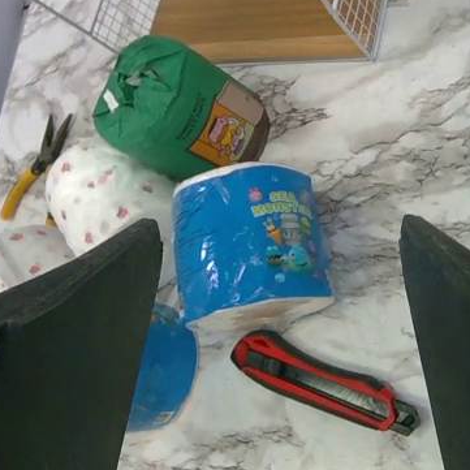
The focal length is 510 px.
distance from fingertips to the blue roll seen at (250, 251)? No need to be exact.
=> That's about 0.20m.
I need to center on the green-wrapped paper towel roll seen at (172, 111). Shift left or right?
=> Left, as far as I can tell.
In 3D, how far are the fingertips from the red knife? No need to be exact.
=> About 0.27m.
